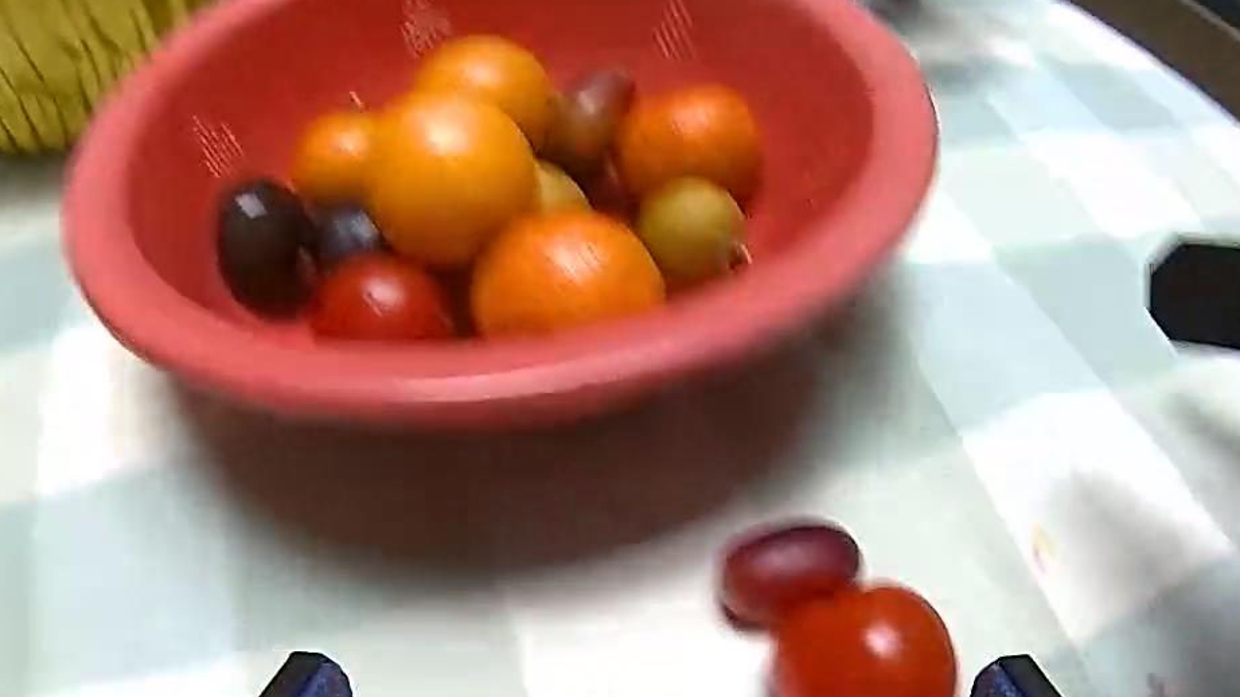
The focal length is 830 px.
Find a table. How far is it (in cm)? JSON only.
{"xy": [14, 542], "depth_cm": 15.0}
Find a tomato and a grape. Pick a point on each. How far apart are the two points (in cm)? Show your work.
Tomato: pixel (866, 677), depth ≈ 12.2 cm
Grape: pixel (791, 565), depth ≈ 14.4 cm
Gap in the image plane ≈ 1.7 cm
Depth gap = 14.4 - 12.2 = 2.2 cm
Distance = √(gap in the image plane² + depth gap²) = √(1.7² + 2.2²) = 2.8 cm
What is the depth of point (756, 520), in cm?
16.8
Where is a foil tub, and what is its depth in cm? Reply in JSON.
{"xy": [54, 22], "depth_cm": 19.1}
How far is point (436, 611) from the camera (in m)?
0.152
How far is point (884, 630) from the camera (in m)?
0.125
